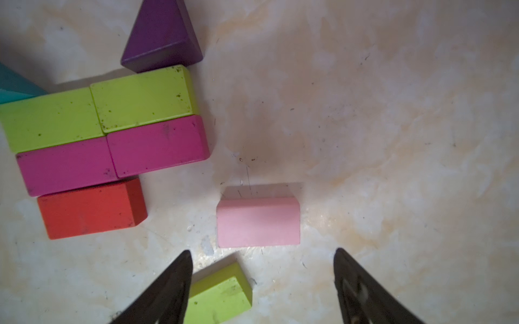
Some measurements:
Q1. Give me a length estimate for the pink brick at (262, 222).
A1. 0.060 meters.

